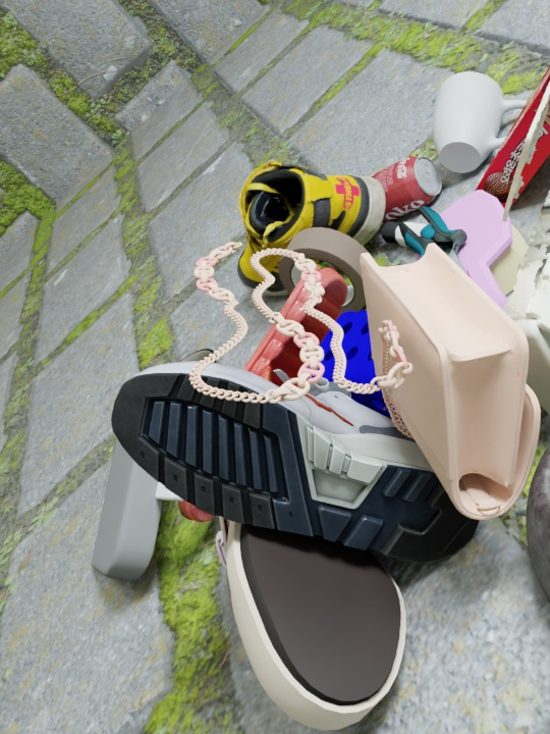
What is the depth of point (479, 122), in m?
0.932
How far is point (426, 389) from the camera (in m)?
0.498
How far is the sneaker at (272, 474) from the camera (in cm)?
62.2
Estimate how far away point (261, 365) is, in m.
0.777
